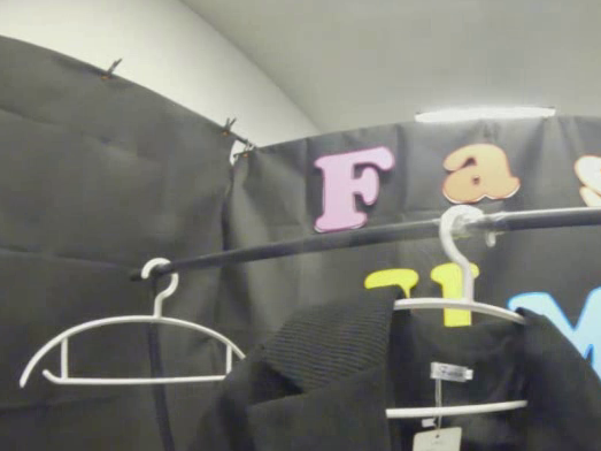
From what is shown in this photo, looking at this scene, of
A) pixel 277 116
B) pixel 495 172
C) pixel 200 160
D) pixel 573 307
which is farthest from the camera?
pixel 277 116

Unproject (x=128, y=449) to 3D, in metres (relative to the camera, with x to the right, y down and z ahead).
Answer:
(-0.554, 0.694, 0.814)

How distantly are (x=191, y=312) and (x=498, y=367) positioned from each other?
43.02 inches

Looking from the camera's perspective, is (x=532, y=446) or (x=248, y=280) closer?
(x=532, y=446)

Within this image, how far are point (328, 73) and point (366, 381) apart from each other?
8.404 feet

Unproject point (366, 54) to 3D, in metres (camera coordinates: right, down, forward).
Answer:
(0.365, -1.310, 2.180)

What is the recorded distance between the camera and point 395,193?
1.152m

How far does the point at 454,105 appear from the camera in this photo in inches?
97.02

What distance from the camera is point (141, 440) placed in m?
0.864

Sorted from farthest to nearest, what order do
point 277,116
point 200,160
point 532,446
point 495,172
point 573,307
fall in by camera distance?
point 277,116 > point 200,160 > point 495,172 > point 573,307 > point 532,446

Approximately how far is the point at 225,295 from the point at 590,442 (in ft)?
3.996

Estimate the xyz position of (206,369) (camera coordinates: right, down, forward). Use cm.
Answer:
(-34.2, 54.0, 114.6)

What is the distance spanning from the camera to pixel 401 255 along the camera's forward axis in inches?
39.79

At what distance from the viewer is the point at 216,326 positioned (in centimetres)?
125.5

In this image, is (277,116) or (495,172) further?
(277,116)

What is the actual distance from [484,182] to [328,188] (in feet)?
1.762

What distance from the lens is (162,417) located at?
480 millimetres

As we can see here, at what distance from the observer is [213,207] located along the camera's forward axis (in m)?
1.474

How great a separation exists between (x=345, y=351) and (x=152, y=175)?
124.0 centimetres

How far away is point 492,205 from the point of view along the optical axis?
966 millimetres

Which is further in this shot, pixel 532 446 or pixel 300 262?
pixel 300 262

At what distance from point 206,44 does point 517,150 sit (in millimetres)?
1776

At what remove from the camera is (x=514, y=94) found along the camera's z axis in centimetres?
217.3
